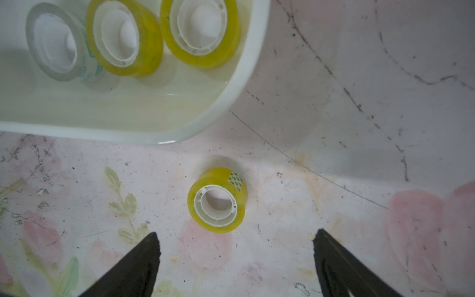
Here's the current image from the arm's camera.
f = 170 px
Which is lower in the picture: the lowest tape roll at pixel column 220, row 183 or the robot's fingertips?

The robot's fingertips are lower in the picture.

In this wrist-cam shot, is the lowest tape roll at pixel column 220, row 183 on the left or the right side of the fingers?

My answer: left.

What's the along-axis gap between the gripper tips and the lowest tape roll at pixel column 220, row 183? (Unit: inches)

It's 1.6 in.

